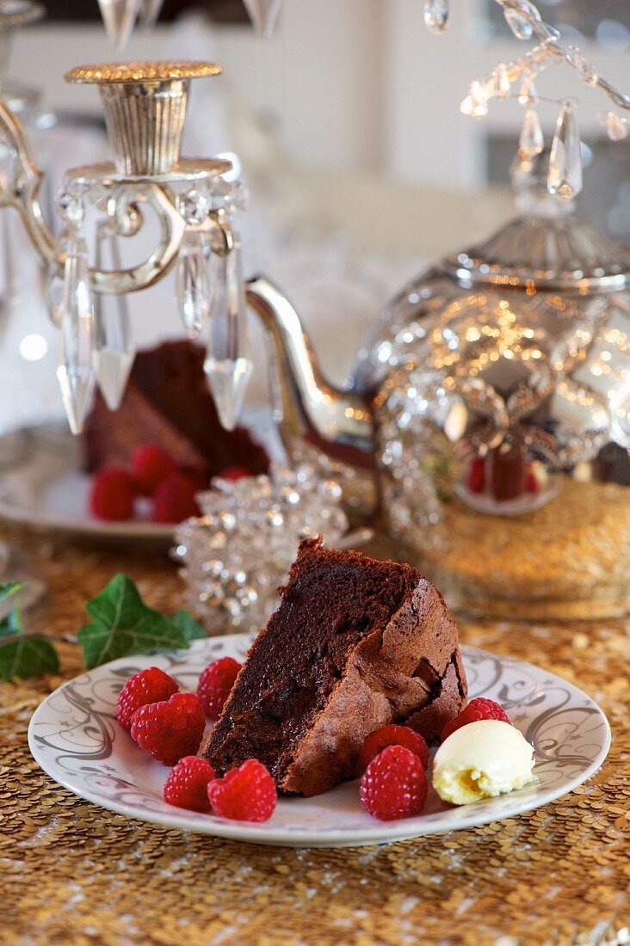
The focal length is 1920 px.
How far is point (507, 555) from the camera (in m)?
0.850
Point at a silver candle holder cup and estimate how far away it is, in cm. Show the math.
Position in the image: (145, 111)
Edges: (141, 64), (149, 173)
Size in the image = sqrt((149 - 141)^2 + (173 - 64)^2) = 109 px
Real size ≈ 4.0 cm
Distance = focal length * real size / size in the image = 1920 * 4.0 / 109 = 70.5 cm
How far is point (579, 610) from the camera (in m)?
0.868
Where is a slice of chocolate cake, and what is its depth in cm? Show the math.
Position in the image: (340, 671)
Edges: (219, 771), (433, 586)
Size in the image = sqrt((433 - 219)^2 + (771 - 586)^2) = 283 px
Real size ≈ 10.3 cm
Distance = focal length * real size / size in the image = 1920 * 10.3 / 283 = 69.9 cm
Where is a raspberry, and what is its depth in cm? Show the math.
Position in the image: (169, 727)
Edges: (137, 741), (203, 713)
Size in the image = sqrt((203 - 137)^2 + (741 - 713)^2) = 72 px
Real size ≈ 2.6 cm
Distance = focal length * real size / size in the image = 1920 * 2.6 / 72 = 69.3 cm
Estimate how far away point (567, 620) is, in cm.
87.0
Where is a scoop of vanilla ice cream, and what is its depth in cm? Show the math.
Position in the image: (481, 762)
Edges: (433, 781), (528, 745)
Size in the image = sqrt((528 - 433)^2 + (781 - 745)^2) = 102 px
Real size ≈ 3.5 cm
Distance = focal length * real size / size in the image = 1920 * 3.5 / 102 = 65.9 cm
